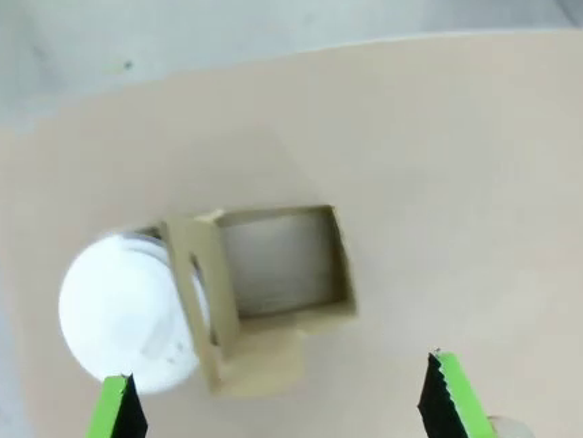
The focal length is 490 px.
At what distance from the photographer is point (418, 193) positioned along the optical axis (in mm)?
440

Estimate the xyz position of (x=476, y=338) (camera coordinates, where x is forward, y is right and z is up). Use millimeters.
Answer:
(430, 175, -109)

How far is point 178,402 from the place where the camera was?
0.426 metres

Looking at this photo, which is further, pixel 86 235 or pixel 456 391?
pixel 86 235

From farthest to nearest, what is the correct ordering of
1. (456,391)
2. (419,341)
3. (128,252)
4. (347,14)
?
(347,14), (419,341), (128,252), (456,391)

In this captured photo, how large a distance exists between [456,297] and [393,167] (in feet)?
0.433

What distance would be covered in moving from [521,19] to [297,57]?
4.117ft

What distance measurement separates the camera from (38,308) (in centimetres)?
43.2

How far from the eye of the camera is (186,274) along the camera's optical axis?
225 millimetres

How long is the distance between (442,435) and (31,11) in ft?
5.720

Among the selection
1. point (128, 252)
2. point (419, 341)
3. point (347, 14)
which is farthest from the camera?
point (347, 14)

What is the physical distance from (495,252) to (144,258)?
32.5cm

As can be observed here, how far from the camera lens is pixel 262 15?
1371 mm

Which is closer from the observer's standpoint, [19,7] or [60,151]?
[60,151]

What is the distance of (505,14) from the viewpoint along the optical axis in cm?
135.7

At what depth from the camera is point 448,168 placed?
442mm

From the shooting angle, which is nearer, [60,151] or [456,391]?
[456,391]

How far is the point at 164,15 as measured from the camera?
4.528 ft

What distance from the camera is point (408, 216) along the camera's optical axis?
0.439m

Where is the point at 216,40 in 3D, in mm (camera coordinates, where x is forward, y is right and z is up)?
(1368, -212, 527)

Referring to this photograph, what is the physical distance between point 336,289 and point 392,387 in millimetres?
105

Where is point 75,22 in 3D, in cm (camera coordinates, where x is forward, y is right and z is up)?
(138.7, -67.7, 64.4)

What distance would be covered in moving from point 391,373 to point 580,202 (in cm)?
25.7
